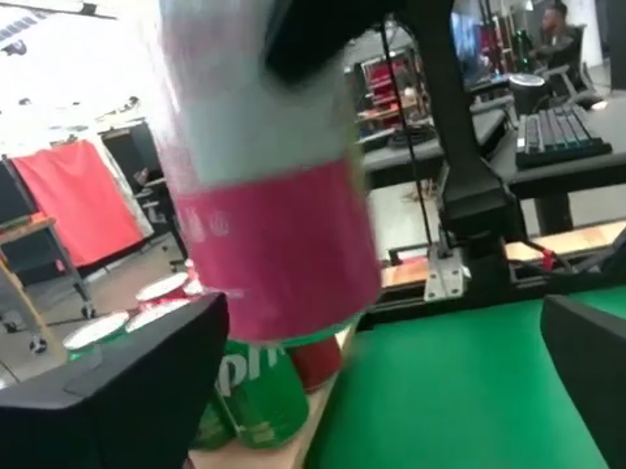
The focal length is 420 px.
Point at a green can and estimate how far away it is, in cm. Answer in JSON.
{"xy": [258, 382], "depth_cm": 31.8}
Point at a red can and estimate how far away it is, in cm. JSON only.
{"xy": [316, 357], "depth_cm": 38.9}
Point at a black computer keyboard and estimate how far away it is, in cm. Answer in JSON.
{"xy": [557, 137], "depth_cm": 81.8}
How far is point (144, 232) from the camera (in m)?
5.30
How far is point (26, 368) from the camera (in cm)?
312.5
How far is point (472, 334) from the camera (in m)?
0.48
